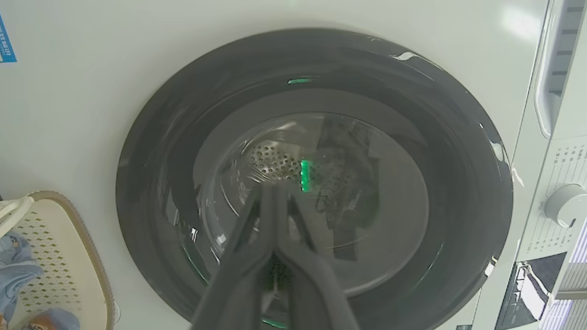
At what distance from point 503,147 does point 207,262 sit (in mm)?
400

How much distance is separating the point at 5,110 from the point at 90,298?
315 mm

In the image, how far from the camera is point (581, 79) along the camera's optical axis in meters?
0.418

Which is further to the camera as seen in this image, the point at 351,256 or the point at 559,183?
the point at 351,256

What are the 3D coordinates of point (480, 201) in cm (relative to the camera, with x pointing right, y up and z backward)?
(21.7, -4.3, -44.8)

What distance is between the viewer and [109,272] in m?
0.601

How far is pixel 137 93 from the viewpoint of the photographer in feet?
1.457

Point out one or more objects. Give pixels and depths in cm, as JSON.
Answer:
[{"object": "washing machine door", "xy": [159, 163], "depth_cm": 45.4}]

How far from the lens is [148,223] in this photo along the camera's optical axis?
1.621ft

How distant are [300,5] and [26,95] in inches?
13.67

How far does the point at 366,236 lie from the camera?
1.835ft

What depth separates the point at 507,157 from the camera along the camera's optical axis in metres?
0.430

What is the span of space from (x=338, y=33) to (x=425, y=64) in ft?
0.303

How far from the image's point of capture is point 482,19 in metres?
0.386

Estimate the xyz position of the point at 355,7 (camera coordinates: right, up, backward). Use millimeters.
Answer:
(63, 160, -385)

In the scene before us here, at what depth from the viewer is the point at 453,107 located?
0.397 meters

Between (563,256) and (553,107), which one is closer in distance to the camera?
(553,107)

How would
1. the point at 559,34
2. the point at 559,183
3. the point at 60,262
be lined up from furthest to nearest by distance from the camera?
the point at 60,262
the point at 559,183
the point at 559,34
